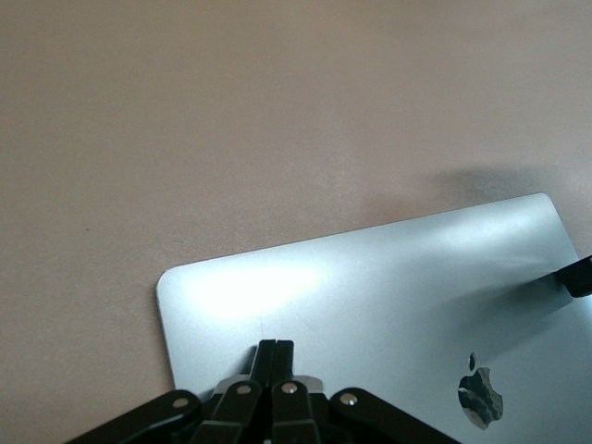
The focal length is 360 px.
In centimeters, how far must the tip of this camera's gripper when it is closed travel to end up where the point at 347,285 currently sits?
5.4

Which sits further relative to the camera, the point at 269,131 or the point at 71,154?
the point at 269,131

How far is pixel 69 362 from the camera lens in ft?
0.46

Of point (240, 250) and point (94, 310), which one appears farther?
point (240, 250)

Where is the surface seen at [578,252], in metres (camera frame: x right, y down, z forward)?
(0.230, 0.022, 0.292)

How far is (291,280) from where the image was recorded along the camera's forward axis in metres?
0.18

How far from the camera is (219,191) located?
18.7 centimetres

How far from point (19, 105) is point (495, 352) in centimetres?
28.2

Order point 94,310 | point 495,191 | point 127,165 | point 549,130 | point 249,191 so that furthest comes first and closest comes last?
1. point 549,130
2. point 495,191
3. point 249,191
4. point 127,165
5. point 94,310

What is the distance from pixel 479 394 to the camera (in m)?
0.20

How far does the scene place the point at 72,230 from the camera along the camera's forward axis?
154mm

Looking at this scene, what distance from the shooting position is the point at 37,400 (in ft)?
0.43

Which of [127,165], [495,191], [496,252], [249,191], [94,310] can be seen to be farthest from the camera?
[495,191]

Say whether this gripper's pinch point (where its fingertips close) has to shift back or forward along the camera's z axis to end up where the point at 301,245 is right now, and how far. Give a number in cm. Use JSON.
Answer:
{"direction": "forward", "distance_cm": 2.5}

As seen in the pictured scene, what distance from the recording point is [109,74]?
18.3cm

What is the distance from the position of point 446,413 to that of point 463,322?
0.171 ft

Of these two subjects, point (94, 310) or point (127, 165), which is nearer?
point (94, 310)

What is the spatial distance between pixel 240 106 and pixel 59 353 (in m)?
0.15

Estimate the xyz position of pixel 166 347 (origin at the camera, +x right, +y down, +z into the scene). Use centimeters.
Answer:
(-5.7, 5.3, 15.4)

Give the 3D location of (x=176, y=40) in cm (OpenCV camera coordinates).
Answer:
(-7.1, -10.7, 20.5)

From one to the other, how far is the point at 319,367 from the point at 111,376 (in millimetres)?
90

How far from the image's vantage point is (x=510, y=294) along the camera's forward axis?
234 millimetres

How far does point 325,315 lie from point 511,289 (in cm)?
13.9

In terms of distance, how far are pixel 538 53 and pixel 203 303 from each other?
429 millimetres

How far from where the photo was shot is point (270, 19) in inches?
9.45

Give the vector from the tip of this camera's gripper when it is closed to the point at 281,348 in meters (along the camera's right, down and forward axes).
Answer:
(0.003, -0.010, -0.013)

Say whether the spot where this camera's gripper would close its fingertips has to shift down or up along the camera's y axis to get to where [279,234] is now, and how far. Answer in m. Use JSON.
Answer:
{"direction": "up", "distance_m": 0.058}
